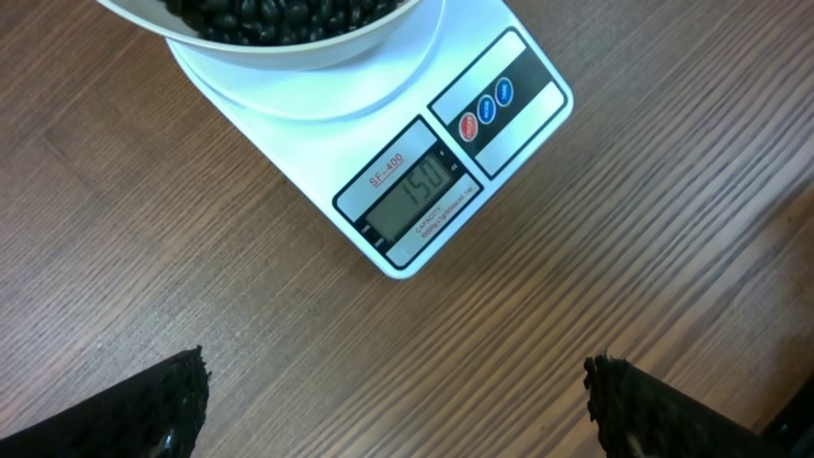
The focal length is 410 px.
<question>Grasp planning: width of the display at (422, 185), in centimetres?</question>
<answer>2.1</answer>
